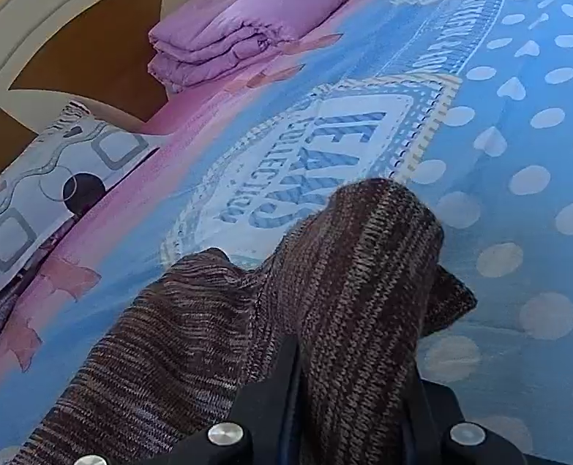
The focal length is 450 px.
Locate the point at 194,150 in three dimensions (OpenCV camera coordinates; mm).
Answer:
(-145, -127, 683)

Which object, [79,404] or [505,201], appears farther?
[505,201]

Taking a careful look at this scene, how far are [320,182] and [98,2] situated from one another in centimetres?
100.2

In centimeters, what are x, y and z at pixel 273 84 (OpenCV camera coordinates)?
(-2.6, -24.6, 72.2)

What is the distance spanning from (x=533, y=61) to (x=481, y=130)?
11.9 cm

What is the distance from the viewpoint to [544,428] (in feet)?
0.53

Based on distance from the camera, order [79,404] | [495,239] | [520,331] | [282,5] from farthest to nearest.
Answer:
[282,5] > [495,239] > [520,331] > [79,404]

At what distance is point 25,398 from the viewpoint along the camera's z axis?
422mm

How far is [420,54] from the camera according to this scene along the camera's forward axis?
506 mm

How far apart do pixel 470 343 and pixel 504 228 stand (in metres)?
0.09

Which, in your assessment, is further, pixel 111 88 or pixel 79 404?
pixel 111 88

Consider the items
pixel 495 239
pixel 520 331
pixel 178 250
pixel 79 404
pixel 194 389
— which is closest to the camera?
pixel 194 389

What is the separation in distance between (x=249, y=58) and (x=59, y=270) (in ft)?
2.00

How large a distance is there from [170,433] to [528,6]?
59.1cm

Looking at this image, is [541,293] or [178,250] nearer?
[541,293]

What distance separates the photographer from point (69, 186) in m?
0.74

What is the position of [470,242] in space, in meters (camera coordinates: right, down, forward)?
(0.117, 0.006, 0.269)

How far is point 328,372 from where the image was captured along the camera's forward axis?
0.09 meters

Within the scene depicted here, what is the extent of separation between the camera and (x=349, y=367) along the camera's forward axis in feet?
0.29

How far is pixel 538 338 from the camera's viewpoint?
0.20 m

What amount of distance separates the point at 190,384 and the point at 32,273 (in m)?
0.70

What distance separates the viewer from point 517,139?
0.31 metres

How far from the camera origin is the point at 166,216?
1.838ft
